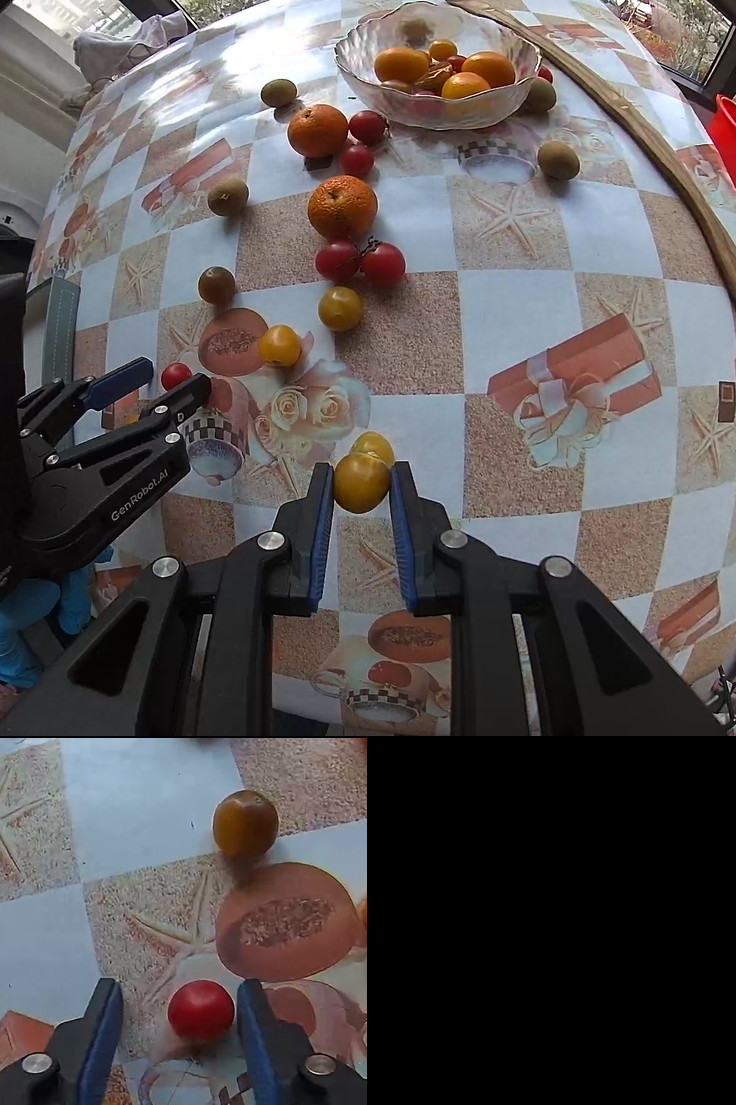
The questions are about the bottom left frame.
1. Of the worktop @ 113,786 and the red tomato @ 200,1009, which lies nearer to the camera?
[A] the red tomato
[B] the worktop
[A] the red tomato
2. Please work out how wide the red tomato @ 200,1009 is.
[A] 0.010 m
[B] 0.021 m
[B] 0.021 m
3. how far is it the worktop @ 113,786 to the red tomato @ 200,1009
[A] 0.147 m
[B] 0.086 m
[B] 0.086 m
